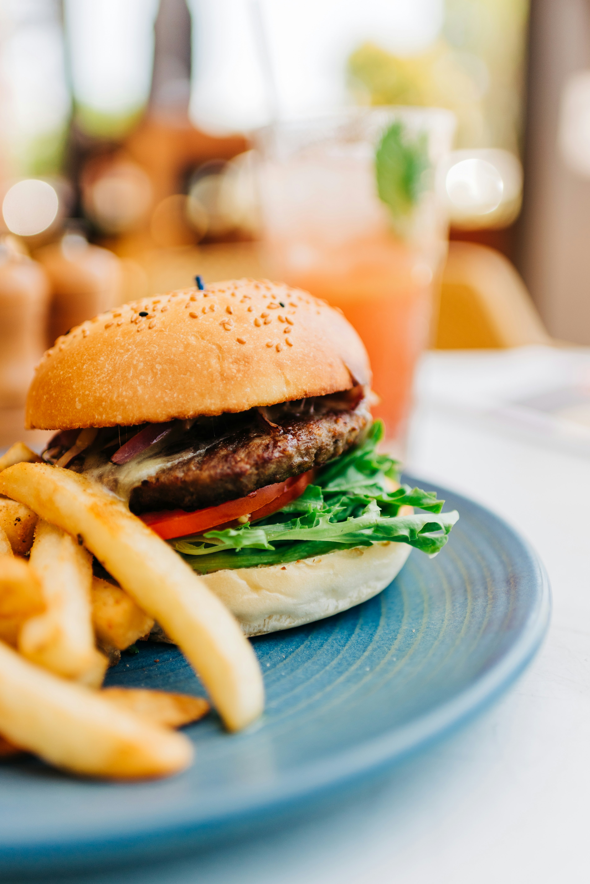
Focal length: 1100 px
Between the two, the beef patty at (221, 451) and the hamburger, which is the larger?
(1) the hamburger
(2) the beef patty
=> (1)
Between the two, the top bun at (195, 356) and the glass of juice at (362, 230), which is the larger?
(1) the top bun
(2) the glass of juice
=> (2)
What width must the gripper clear to close on the glass of juice at (362, 230)?
(1) 1.2 inches
(2) 2.0 inches
(3) 0.8 inches
(4) 3.4 inches
=> (4)
Of the two, the glass of juice at (362, 230) and the beef patty at (221, 451), which one is farther back?
(1) the beef patty
(2) the glass of juice
=> (2)
Estimate the distance from the camera to the frisée lettuce.
(1) 3.9 inches
(2) 7.2 inches
(3) 13.4 inches
(4) 25.0 inches
=> (3)
